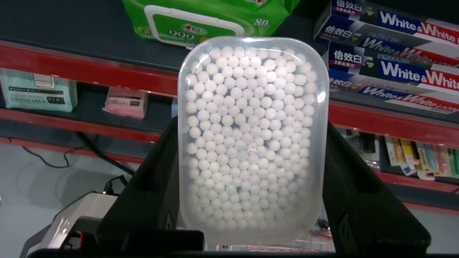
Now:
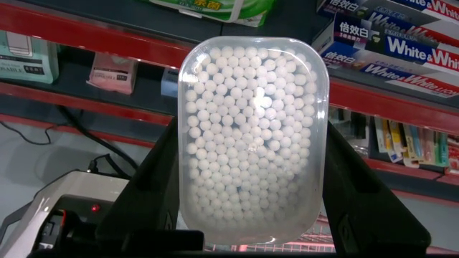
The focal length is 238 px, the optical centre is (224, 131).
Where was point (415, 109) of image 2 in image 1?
[417, 126]
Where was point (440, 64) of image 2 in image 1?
[435, 84]
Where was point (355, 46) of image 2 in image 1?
[350, 72]
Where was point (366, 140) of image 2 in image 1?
[377, 154]
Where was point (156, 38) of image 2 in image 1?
[165, 73]
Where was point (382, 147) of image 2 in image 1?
[394, 161]
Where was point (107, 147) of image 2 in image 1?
[121, 169]
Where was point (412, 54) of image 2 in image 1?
[405, 76]
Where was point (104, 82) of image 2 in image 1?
[118, 108]
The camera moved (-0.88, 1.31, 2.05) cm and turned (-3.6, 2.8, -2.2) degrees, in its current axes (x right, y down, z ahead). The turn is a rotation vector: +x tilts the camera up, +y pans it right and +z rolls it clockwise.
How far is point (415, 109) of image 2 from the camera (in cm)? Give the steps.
Same point in image 1: (417, 126)
Lens distortion: small
Without the rotation = (417, 126) rotated by (3.6, -2.8, 2.2) degrees = (399, 118)
Shift in x = 399 - 415 = -16 px
Pixels from centre = 399 - 224 = 175 px
Depth = (focal length × move right - pixels from centre × move ahead) / shift = (238 × (-0.88) - 175 × 2.05) / (-16) = (-209.44 - 358.75) / (-16) = -568.19 / (-16) = 35.5 cm
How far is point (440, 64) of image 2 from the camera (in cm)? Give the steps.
Same point in image 1: (435, 84)
Lens distortion: small
Without the rotation = (435, 84) rotated by (3.6, -2.8, 2.2) degrees = (419, 78)
Shift in x = 419 - 440 = -21 px
Pixels from centre = 419 - 224 = 195 px
Depth = (focal length × move right - pixels from centre × move ahead) / shift = (238 × (-0.88) - 195 × 2.05) / (-21) = (-209.44 - 399.75) / (-21) = -609.19 / (-21) = 29.0 cm
